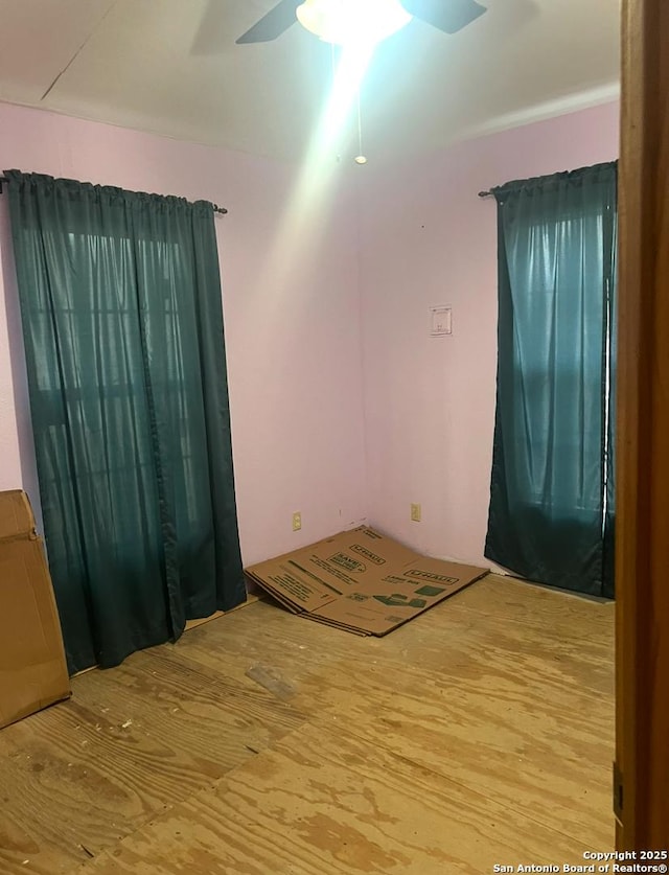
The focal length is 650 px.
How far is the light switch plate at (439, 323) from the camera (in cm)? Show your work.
Opposite edges: (441, 307), (441, 336)
Actual size ≈ 17.4 cm
Size in pixels = 336 − 307 = 29 px
Distance from the camera = focal length × actual size ÷ size in pixels = 650 × 17.4 ÷ 29 = 390.0 cm
